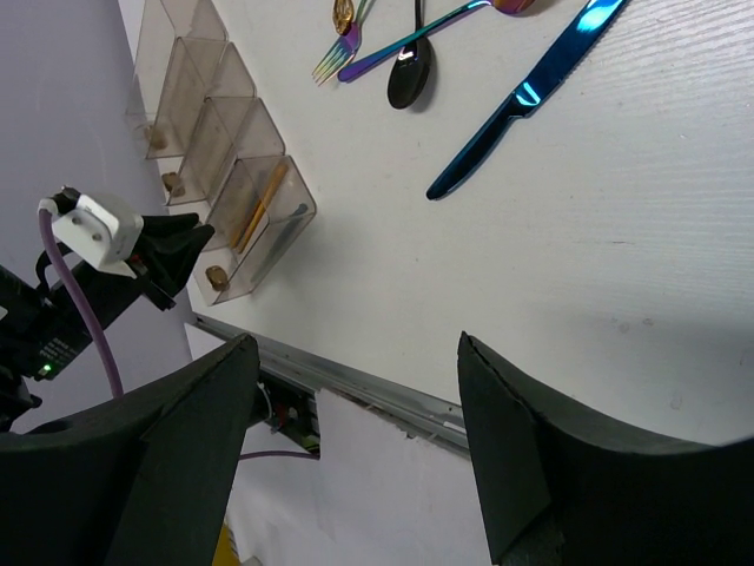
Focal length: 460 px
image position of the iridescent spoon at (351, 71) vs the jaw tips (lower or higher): higher
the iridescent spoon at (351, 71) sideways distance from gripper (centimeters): 2 left
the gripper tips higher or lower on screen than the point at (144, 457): higher
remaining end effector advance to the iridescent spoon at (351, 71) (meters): 0.32
